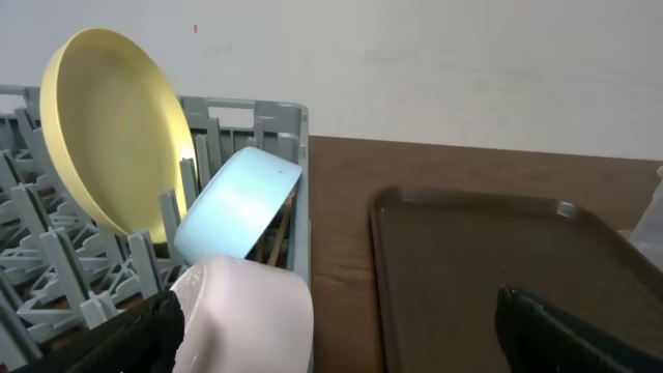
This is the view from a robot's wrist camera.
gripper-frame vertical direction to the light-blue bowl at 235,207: down
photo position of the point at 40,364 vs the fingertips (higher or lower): lower
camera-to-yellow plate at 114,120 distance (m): 0.292
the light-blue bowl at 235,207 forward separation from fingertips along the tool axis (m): 0.124
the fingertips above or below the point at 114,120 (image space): below
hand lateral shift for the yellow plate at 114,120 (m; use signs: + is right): -0.192
